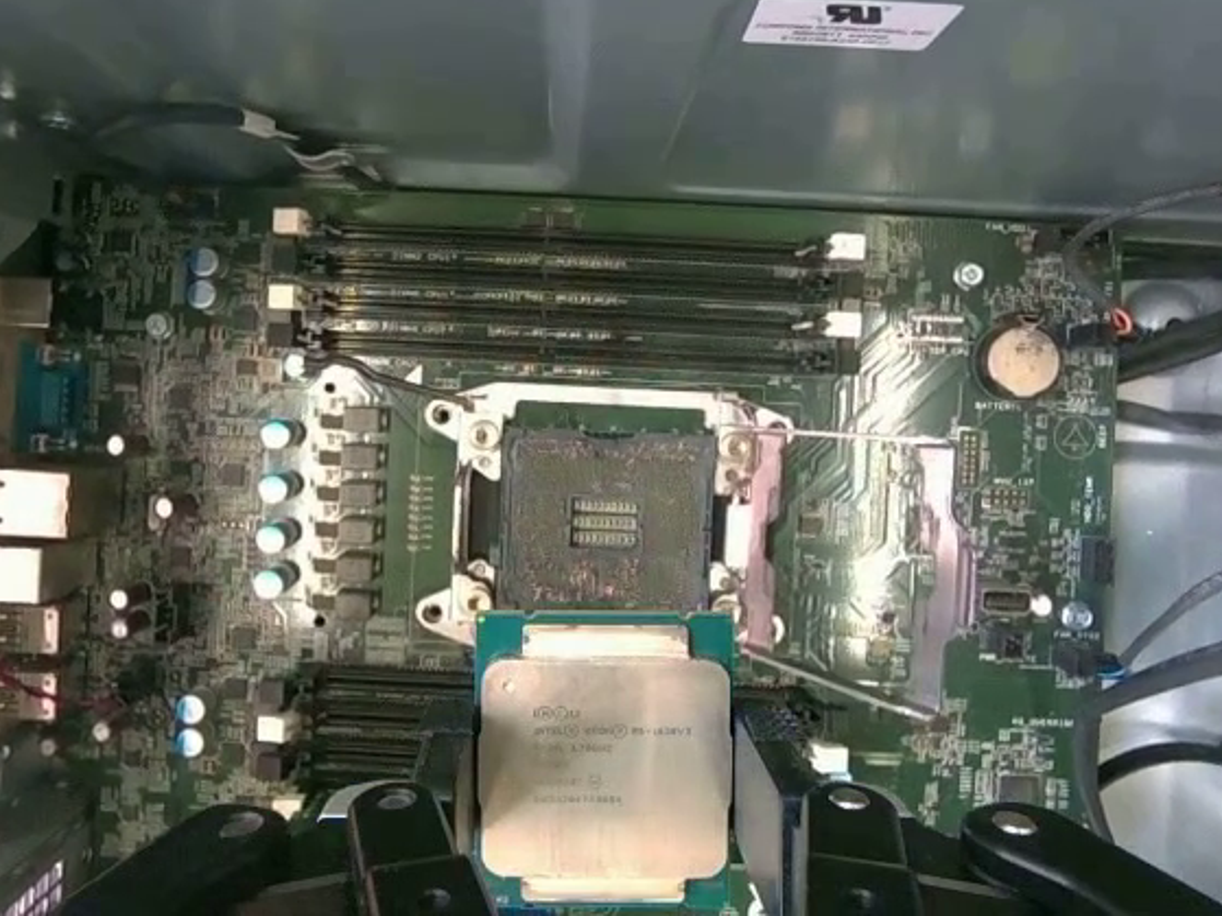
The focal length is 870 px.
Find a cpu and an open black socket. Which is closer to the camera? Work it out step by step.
Cpu: at (604, 753), depth ≈ 14.4 cm
Open black socket: at (604, 519), depth ≈ 24.3 cm
Compare the depths: 14.4 < 24.3
Answer: cpu
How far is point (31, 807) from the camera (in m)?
0.23
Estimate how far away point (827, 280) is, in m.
0.23
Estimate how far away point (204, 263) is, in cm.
23.9
